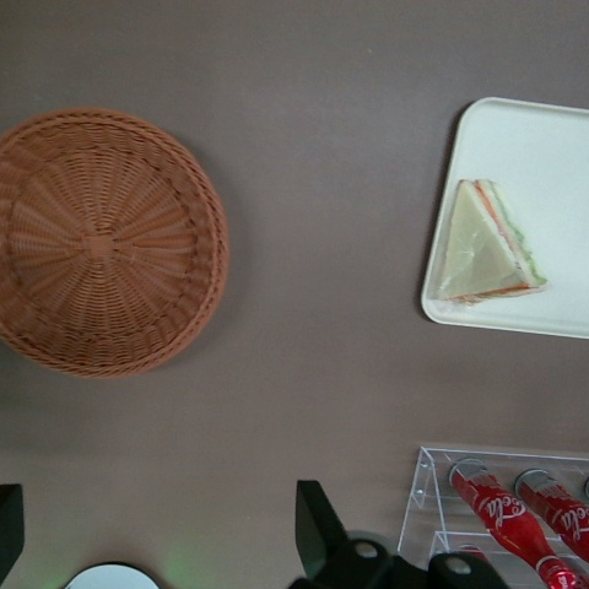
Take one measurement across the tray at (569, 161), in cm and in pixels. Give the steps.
True span: about 27.1 cm
Opposite edges: (517, 330), (541, 105)
Span in the image = sqrt((541 - 517)^2 + (330 - 105)^2) = 226 px
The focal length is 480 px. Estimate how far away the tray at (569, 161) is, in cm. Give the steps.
Depth = focal length * true span / span in the image = 480 * 27.1 / 226 = 57.6 cm
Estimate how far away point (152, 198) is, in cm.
54.1
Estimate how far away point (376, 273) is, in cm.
58.5
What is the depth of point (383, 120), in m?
0.543
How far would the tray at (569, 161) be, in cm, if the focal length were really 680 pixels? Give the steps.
Depth = focal length * true span / span in the image = 680 * 27.1 / 226 = 81.5 cm
